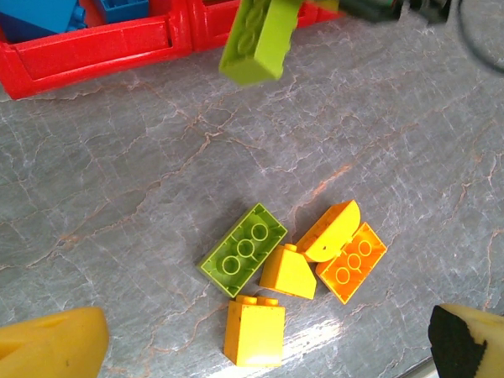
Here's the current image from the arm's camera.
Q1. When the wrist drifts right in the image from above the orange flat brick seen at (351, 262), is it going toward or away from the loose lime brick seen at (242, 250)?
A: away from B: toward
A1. A

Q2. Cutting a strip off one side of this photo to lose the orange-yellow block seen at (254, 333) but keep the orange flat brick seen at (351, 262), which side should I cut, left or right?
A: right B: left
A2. B

